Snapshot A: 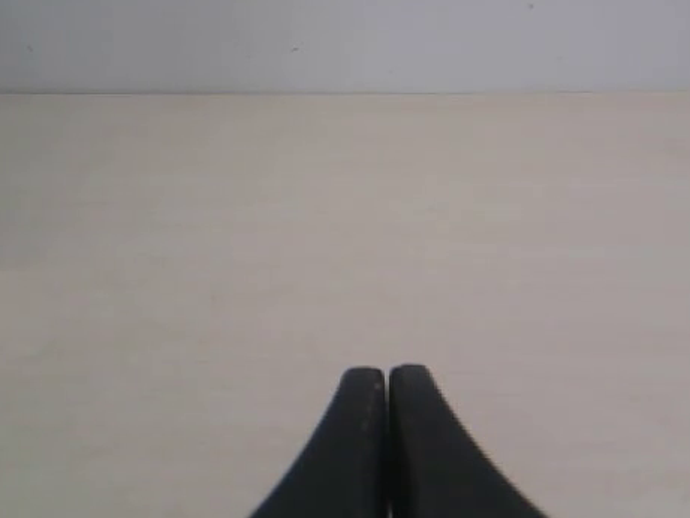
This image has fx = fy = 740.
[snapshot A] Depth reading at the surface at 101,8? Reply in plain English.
0.646 m.

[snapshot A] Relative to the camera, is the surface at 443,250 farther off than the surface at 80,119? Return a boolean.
false

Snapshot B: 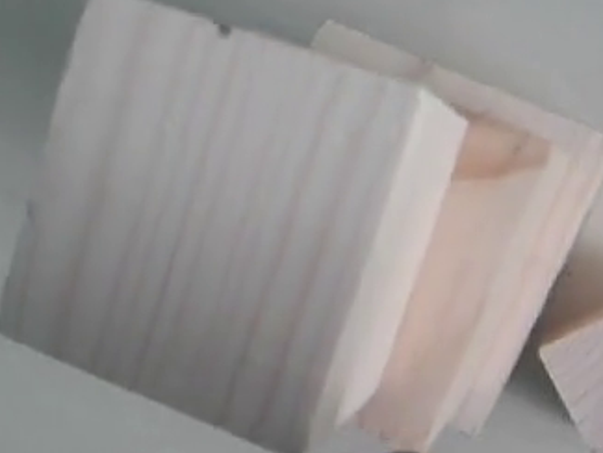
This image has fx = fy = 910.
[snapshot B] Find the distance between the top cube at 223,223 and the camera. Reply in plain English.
About 0.119 m.

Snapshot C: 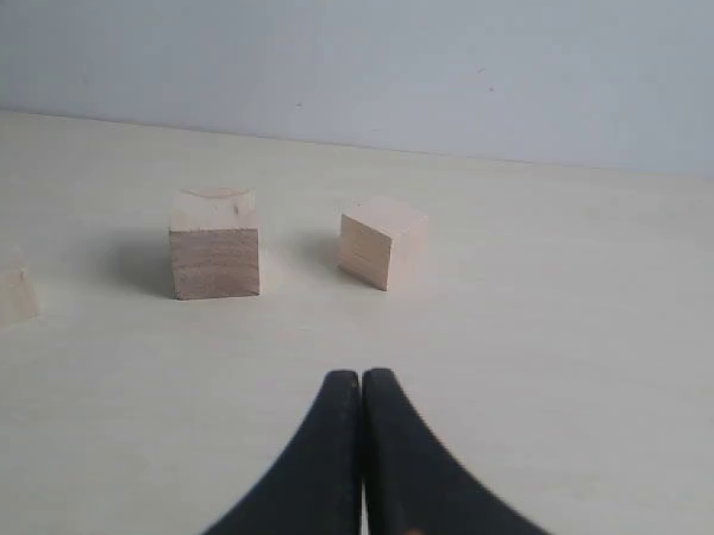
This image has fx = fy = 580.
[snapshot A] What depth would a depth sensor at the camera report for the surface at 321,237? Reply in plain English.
It's roughly 0.482 m from the lens.

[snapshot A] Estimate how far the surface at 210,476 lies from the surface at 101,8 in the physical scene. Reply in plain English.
Roughly 0.468 m.

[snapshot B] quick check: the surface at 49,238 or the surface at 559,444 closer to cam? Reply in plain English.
The surface at 49,238, by the look of it.

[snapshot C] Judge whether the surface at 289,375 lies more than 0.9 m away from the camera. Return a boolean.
false

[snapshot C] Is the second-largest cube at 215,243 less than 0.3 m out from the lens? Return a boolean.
false

